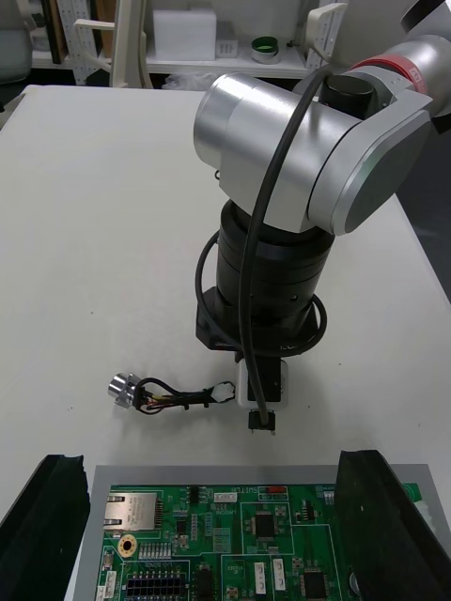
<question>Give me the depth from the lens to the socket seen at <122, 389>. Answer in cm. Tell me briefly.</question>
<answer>Approximately 36.3 cm.</answer>
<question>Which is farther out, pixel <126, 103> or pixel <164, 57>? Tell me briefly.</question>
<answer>Pixel <164, 57> is further away.</answer>
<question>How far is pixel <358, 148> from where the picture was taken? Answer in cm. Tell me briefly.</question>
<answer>About 19.0 cm.</answer>
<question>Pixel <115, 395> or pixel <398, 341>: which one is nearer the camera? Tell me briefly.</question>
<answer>Pixel <115, 395> is closer.</answer>
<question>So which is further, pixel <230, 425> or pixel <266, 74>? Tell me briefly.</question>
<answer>My answer is pixel <266, 74>.</answer>
